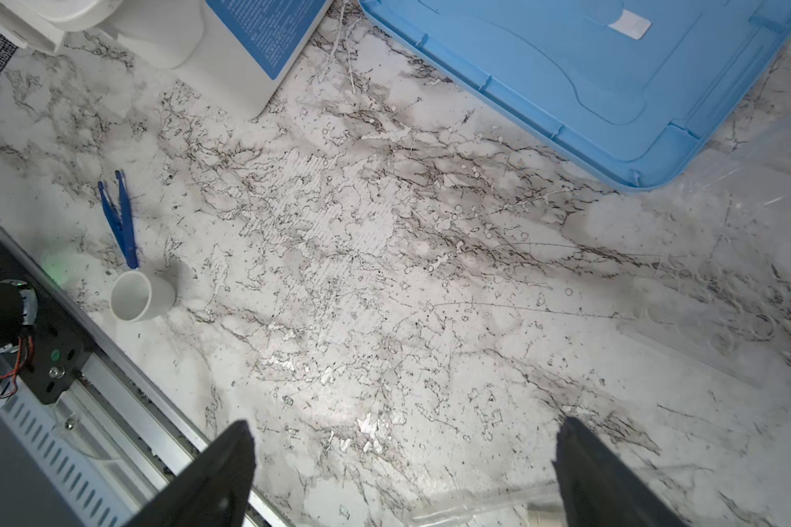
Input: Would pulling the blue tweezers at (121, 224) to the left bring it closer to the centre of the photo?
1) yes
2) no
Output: 2
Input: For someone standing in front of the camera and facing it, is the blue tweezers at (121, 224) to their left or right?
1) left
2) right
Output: 2
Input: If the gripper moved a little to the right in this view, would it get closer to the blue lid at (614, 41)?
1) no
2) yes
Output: 2
